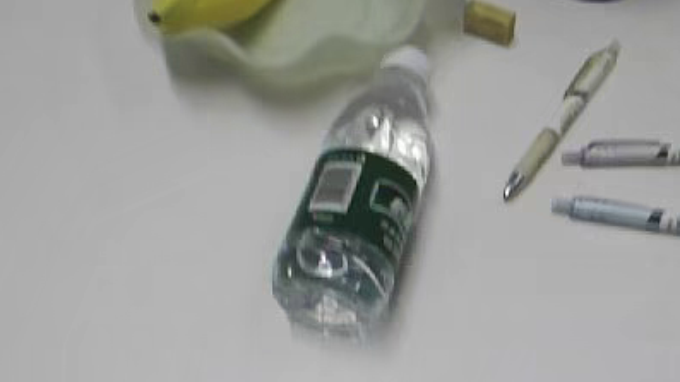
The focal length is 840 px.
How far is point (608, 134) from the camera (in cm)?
50.6
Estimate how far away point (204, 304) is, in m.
0.445
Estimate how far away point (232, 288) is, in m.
0.450
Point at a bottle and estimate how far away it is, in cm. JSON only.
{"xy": [336, 266], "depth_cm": 39.9}
